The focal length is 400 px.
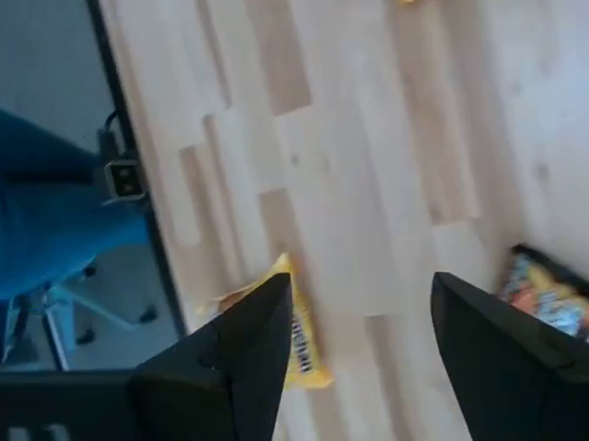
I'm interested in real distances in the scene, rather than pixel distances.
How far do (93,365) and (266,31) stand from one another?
1.71m

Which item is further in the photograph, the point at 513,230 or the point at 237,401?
the point at 513,230

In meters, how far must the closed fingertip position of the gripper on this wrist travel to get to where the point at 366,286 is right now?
0.31

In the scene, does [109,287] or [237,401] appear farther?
[109,287]

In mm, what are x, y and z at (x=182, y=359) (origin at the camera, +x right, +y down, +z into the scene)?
(-17, 22, 63)

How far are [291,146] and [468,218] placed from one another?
19.1cm

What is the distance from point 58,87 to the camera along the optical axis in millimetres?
1534

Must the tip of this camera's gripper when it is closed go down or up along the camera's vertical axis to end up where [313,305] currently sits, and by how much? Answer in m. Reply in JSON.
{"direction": "down", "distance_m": 0.074}

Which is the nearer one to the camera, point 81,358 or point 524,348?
point 524,348

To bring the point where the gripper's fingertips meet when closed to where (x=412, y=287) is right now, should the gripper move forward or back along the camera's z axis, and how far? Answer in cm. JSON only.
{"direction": "forward", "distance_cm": 27.9}

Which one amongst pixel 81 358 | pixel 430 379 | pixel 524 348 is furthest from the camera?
pixel 81 358

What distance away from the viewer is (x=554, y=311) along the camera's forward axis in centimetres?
29.9

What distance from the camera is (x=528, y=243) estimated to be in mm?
338

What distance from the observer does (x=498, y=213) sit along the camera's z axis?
0.34 m

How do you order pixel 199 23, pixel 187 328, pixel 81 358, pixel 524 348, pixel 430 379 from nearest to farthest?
pixel 524 348
pixel 430 379
pixel 199 23
pixel 187 328
pixel 81 358

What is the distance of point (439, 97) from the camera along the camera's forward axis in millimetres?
353

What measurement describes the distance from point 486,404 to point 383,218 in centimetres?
32.3

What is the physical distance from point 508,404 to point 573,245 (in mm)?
330

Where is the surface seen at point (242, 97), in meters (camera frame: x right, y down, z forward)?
(-0.055, -0.133, 0.435)

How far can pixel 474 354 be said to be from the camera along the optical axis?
0.254 feet

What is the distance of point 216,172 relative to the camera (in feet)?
1.52

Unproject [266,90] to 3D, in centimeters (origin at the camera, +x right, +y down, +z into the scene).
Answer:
(-2.8, -13.8, 42.2)

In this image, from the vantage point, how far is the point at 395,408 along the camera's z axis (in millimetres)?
411

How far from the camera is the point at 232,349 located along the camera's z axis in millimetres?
65

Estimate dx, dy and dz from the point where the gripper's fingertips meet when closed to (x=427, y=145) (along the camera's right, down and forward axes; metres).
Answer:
(0.106, -0.090, 0.256)

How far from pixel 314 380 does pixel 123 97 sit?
15.74 inches

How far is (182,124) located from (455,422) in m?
0.44
